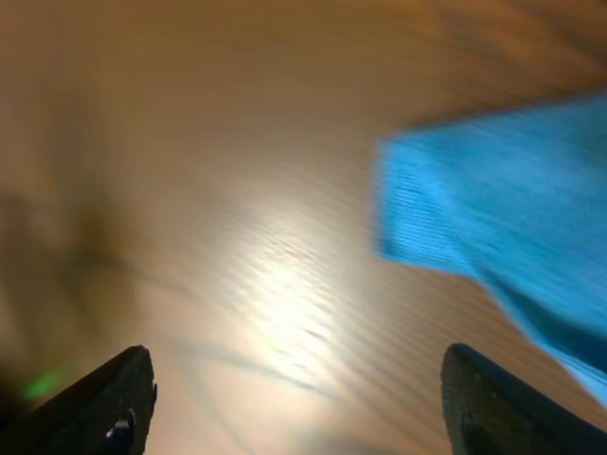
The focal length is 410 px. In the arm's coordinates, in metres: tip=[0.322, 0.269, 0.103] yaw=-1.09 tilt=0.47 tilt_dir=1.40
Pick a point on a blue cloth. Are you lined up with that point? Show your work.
Blue cloth: pixel (541, 197)
Where the gripper would land: (380, 265)
Offset right in the image: about 0.065 m
Offset up in the image: about 0.035 m
Image right, in the arm's axes = (cos(yaw), sin(yaw)) = (cos(-1.09), sin(-1.09)) = (0.462, -0.887)
Image up, in the arm's axes = (-sin(yaw), cos(yaw)) = (0.887, 0.462)
Move = offset right * image right + offset up * image up = 0.065 * (0.462, -0.887) + 0.035 * (0.887, 0.462) = (0.061, -0.041) m
Goal = tip + move = (0.322, 0.269) + (0.061, -0.041) = (0.383, 0.228) m
Distance to move = sqrt(0.061^2 + (-0.041)^2) = 0.073 m
Lined up (within 0.02 m)? 0.073 >= 0.02, so no
